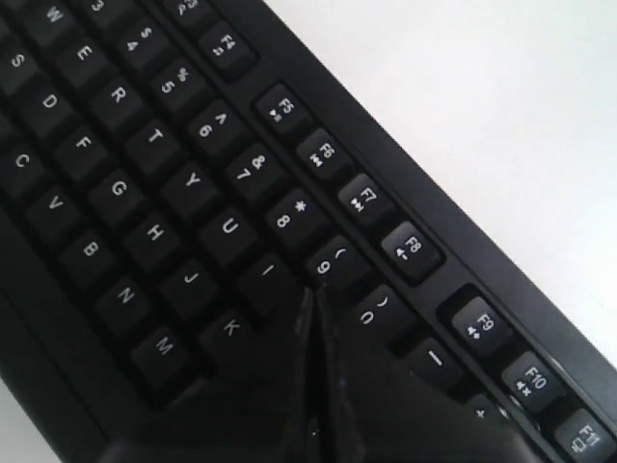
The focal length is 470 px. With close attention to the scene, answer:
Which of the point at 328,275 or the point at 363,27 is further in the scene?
the point at 363,27

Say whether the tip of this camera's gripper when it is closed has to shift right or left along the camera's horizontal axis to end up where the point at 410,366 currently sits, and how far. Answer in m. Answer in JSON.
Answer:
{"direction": "right", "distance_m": 0.027}

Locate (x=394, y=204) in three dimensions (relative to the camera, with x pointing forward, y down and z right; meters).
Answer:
(0.139, -0.002, 0.026)

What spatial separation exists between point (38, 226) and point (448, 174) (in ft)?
0.439

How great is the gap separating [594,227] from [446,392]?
7.5 cm

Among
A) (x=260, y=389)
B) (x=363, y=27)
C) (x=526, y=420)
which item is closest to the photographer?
(x=260, y=389)

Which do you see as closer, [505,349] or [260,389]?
[260,389]

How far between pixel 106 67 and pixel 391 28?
0.097m

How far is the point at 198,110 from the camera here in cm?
15.1

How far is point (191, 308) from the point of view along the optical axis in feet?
0.464

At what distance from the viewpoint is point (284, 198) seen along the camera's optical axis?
5.60 inches

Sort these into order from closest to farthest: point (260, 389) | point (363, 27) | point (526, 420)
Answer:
point (260, 389) < point (526, 420) < point (363, 27)

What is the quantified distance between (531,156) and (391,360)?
108 millimetres

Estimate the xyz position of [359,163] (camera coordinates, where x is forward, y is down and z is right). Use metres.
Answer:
(0.143, -0.014, 0.015)

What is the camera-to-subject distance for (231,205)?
0.477ft

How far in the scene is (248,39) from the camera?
0.152m

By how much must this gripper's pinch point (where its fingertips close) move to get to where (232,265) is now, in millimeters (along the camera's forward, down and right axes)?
(22, -18, -24)

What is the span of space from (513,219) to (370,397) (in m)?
0.111

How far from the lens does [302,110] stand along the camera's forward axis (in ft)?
0.476

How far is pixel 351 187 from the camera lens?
140 millimetres

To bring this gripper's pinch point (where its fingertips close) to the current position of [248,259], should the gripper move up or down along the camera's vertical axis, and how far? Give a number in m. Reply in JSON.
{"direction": "up", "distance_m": 0.019}

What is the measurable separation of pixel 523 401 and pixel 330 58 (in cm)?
12.2

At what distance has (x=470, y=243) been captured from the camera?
0.137 metres

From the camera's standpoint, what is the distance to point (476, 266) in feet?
0.444

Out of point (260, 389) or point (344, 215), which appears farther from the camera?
point (344, 215)

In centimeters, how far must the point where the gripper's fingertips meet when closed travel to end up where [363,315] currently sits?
2.1

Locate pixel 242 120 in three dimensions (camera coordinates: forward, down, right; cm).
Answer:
(14.8, -2.8, -2.0)
